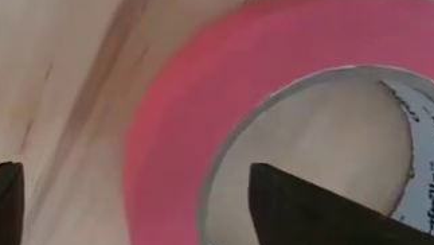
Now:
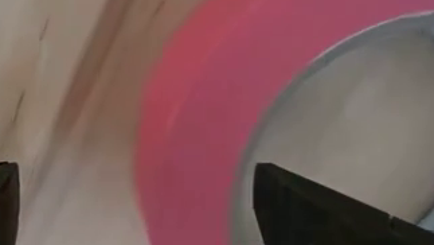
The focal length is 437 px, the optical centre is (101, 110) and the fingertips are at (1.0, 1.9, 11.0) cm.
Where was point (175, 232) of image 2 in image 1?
[150, 238]
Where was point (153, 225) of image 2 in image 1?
[133, 233]
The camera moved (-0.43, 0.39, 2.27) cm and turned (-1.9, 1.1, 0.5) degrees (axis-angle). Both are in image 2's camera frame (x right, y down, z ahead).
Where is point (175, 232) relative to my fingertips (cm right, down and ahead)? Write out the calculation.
Same point in image 1: (150, 238)
Lens distortion: small
Corrected for the turn = (150, 238) rotated by (1.9, -1.1, -0.5) degrees = (142, 222)
Parallax in x = 142 - 175 = -33 px
Pixels from centre = 142 - 101 = 41 px
Depth = (focal length * move right - pixels from centre * move ahead) / parallax = (437 * (-0.43) - 41 * 2.27) / (-33) = (-187.91 - 93.07) / (-33) = -280.98 / (-33) = 8.5 cm
Right of the camera = (x - centre x) * depth / focal length = (175 - 101) * 8.5 / 437 = 1.4 cm
Down from the camera = (y - centre y) * depth / focal length = (232 - 110) * 8.5 / 437 = 2.4 cm
From the fingertips = (right, down, depth) - fingertips = (1.4, 2.4, 8.5) - (1.0, 1.9, 11.0) = (0.4, 0.5, -2.5) cm
Between the fingers? yes
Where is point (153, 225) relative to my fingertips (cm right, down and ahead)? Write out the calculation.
Same point in image 1: (133, 233)
Lens distortion: small
Corrected for the turn = (133, 233) rotated by (1.9, -1.1, -0.5) degrees = (125, 217)
Parallax in x = 125 - 153 = -28 px
Pixels from centre = 125 - 101 = 24 px
Depth = (focal length * move right - pixels from centre * move ahead) / parallax = (437 * (-0.43) - 24 * 2.27) / (-28) = (-187.91 - 54.48) / (-28) = -242.39 / (-28) = 8.7 cm
Right of the camera = (x - centre x) * depth / focal length = (153 - 101) * 8.7 / 437 = 1.0 cm
Down from the camera = (y - centre y) * depth / focal length = (225 - 110) * 8.7 / 437 = 2.3 cm
From the fingertips = (right, down, depth) - fingertips = (1.0, 2.3, 8.7) - (1.0, 1.9, 11.0) = (0.0, 0.4, -2.3) cm
Between the fingers? yes
